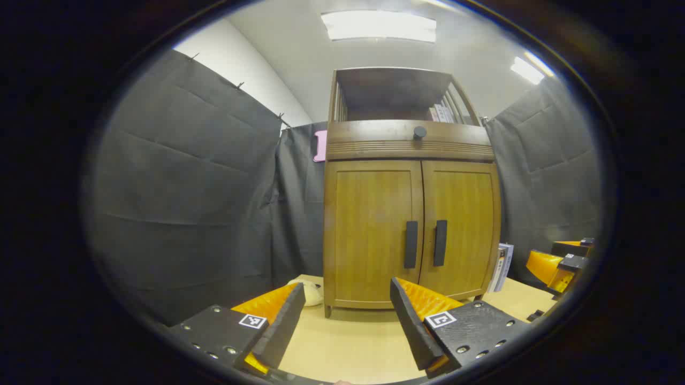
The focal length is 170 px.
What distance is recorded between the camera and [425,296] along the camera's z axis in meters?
0.081

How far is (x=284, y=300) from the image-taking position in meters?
0.088

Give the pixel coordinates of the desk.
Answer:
(353,342)

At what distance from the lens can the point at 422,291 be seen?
0.088 meters

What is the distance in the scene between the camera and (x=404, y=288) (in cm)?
9.9

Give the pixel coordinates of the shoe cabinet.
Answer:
(409, 214)

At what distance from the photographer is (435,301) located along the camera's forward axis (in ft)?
0.233

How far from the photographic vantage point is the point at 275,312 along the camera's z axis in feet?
0.235

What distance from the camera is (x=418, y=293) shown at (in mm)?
87
